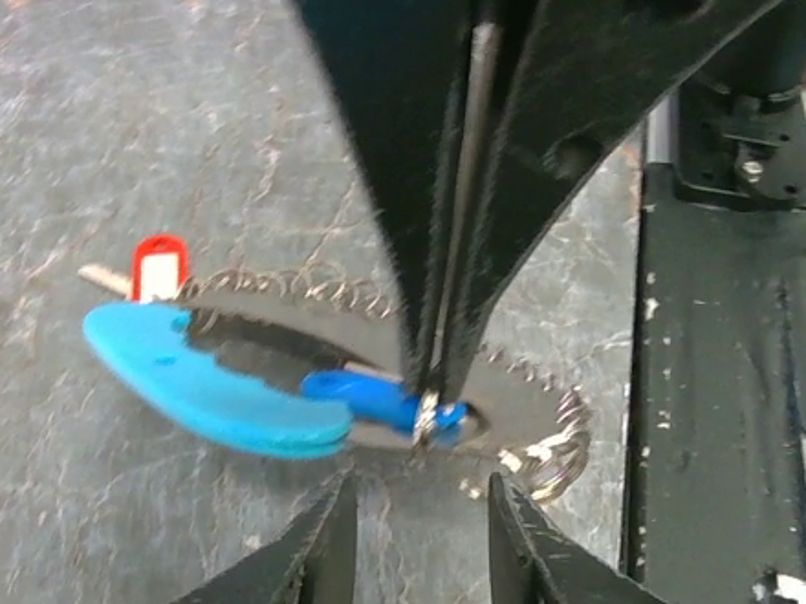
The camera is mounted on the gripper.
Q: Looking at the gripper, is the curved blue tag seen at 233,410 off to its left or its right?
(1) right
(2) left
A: 2
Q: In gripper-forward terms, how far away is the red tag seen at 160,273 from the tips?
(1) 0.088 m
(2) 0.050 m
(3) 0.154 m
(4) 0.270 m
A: 3
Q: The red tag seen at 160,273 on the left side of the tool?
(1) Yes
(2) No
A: 1
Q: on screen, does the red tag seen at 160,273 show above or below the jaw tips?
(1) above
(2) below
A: 1
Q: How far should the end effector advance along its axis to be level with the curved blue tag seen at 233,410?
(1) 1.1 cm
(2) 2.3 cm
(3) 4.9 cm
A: 2
